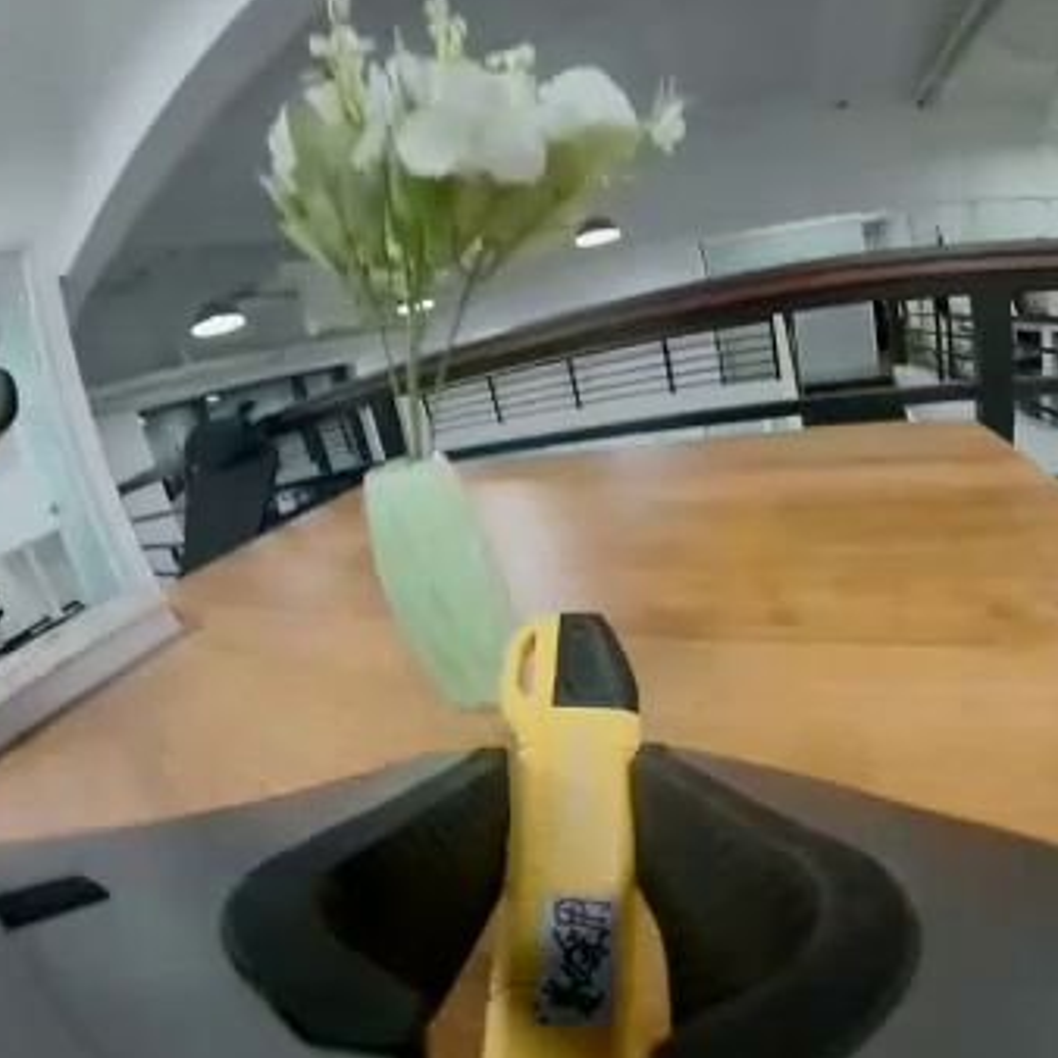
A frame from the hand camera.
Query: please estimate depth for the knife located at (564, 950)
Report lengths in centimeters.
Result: 8.0 centimeters.
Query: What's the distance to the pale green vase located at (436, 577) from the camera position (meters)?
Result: 0.213 meters.
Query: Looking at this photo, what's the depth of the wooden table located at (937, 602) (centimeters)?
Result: 24.9 centimeters.
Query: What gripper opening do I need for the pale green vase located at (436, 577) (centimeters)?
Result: 5.6 centimeters.
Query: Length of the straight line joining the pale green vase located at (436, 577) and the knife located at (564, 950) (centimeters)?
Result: 15.9 centimeters.
